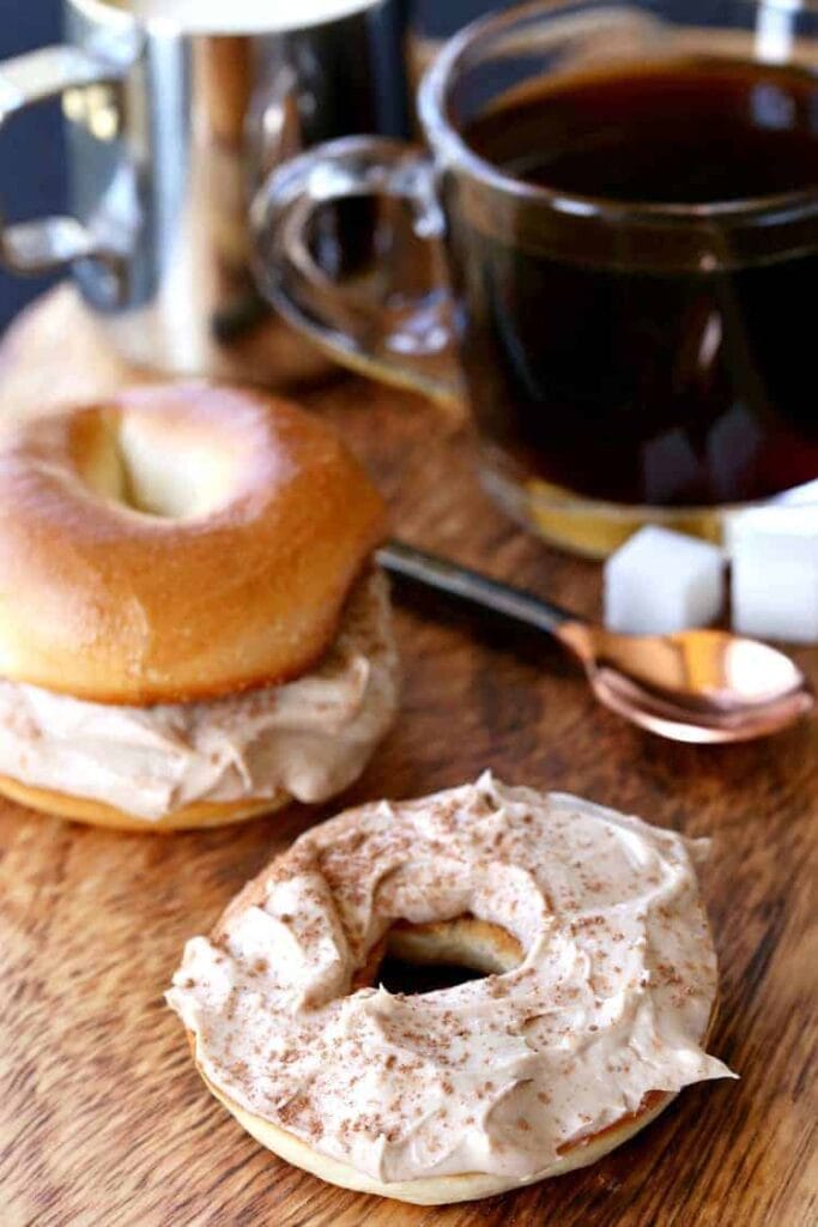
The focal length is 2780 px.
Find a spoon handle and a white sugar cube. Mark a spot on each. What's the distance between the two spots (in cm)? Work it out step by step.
Spoon handle: at (471, 588), depth: about 46.9 cm
White sugar cube: at (662, 582), depth: about 45.9 cm
Offset in the image plane: about 3.1 cm
Depth offset = 46.9 - 45.9 = 1.0 cm
Straight-line distance = sqrt(offset in the image plane^2 + depth offset^2) = sqrt(3.1^2 + 1.0^2) = 3.3 cm
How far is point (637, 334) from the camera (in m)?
0.451
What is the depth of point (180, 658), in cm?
41.8
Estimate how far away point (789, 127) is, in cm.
47.3
